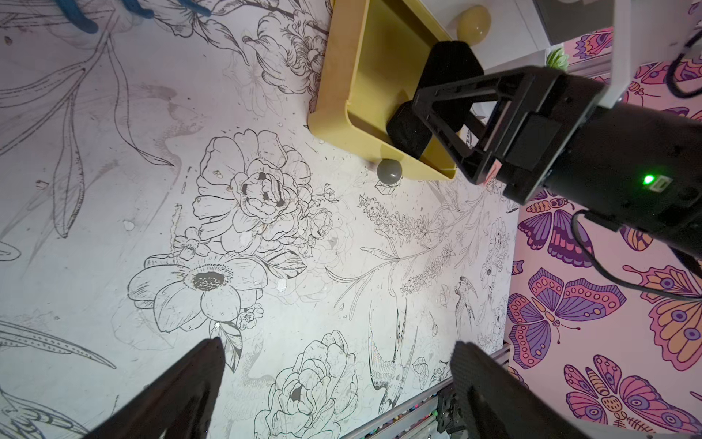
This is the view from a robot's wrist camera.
Which one's nearer, point column 456, row 224 or point column 398, row 269? Answer in a sentence.
=> Comparing point column 456, row 224 with point column 398, row 269, the nearer to the camera is point column 398, row 269.
Which one's nearer, point column 376, row 311 or point column 229, row 382? Answer in a sentence.
=> Comparing point column 376, row 311 with point column 229, row 382, the nearer to the camera is point column 229, row 382.
Which one's nearer, point column 80, row 360 or point column 385, row 282? Answer in a sentence.
=> Comparing point column 80, row 360 with point column 385, row 282, the nearer to the camera is point column 80, row 360.
please estimate depth for point column 489, row 367
A rough figure will do. Answer in a sentence.
=> Along the camera's viewing axis, point column 489, row 367 is 77mm out.
Between point column 398, row 269 and point column 385, row 282, what's the distance? A rough figure will do. Answer in a sentence.
=> Measured point to point, point column 398, row 269 and point column 385, row 282 are 29mm apart.
What's the distance between point column 489, row 367 and point column 80, row 360? A rough figure will do. Answer in a sentence.
=> The 3D distance between point column 489, row 367 and point column 80, row 360 comes to 232mm.
How far do you reckon point column 229, row 382 is from point column 376, row 311? A rough figure will do. Answer in a sentence.
=> The real-world distance between point column 229, row 382 and point column 376, row 311 is approximately 186mm.
